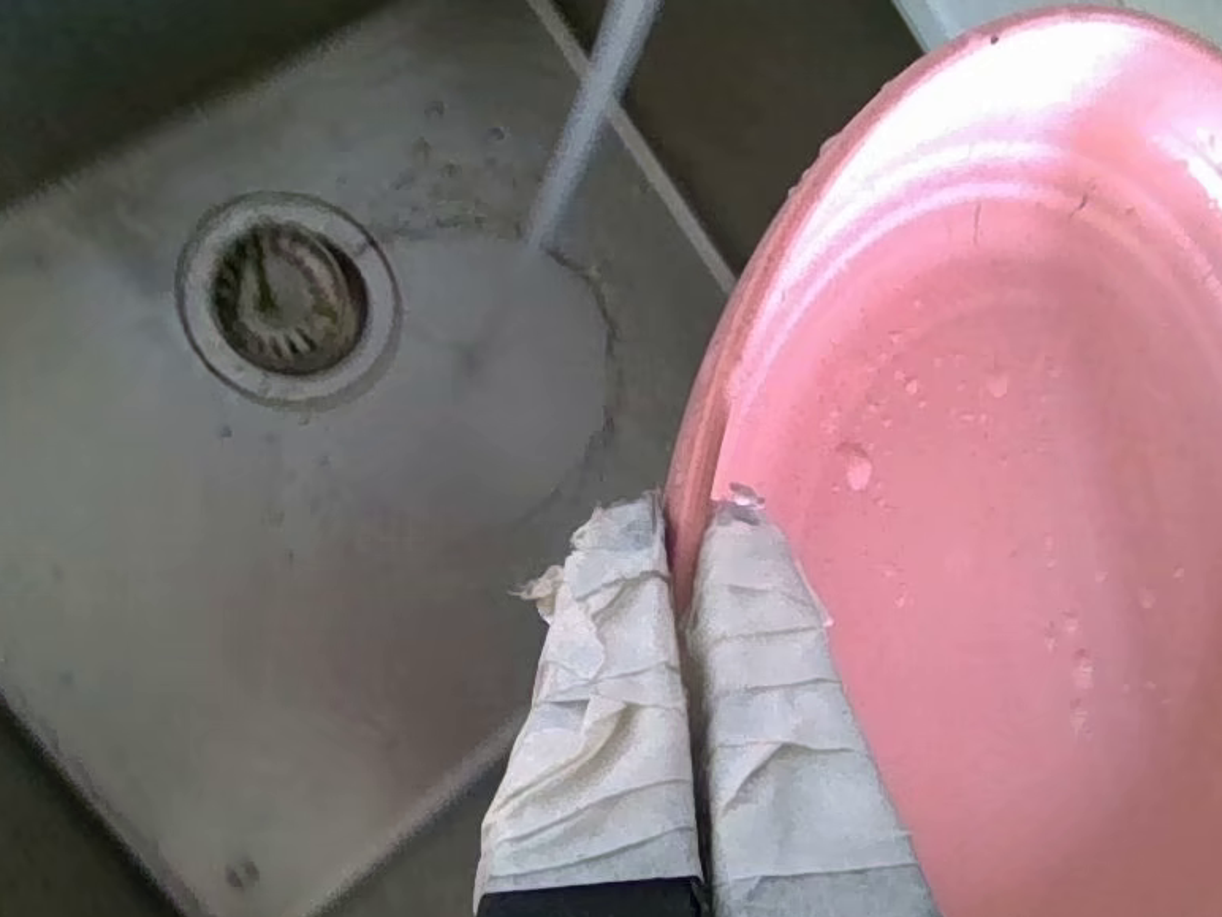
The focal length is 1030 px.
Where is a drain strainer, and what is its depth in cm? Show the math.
Pixel: (285, 282)
Opposite edges: (179, 300), (396, 300)
Size in the image = 396 - 179 = 217 px
Physical size ≈ 11.7 cm
Distance = focal length * physical size / size in the image = 1030 * 11.7 / 217 = 55.5 cm
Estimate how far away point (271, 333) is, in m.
0.57
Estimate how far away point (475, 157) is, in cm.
61.3
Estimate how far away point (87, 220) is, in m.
0.54
